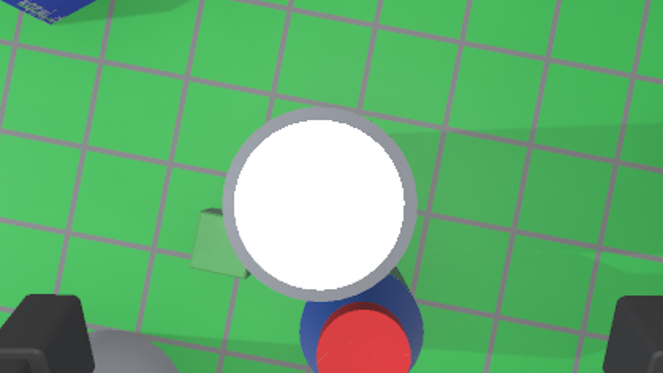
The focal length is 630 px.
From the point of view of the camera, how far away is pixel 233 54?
0.987 ft

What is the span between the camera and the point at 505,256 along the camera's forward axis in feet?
0.982

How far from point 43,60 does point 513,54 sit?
0.224m

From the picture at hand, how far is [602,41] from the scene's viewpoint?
0.971 feet

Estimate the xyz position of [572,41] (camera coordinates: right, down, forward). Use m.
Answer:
(0.115, -0.069, 0.296)

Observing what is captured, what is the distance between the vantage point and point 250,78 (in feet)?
0.987

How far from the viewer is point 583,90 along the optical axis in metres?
0.297

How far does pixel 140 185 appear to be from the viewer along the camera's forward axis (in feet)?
0.995

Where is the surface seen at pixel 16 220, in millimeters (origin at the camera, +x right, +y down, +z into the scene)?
(-150, 16, 305)

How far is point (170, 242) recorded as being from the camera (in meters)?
0.303

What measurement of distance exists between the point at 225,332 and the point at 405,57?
0.157m

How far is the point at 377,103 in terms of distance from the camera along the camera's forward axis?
0.299 meters
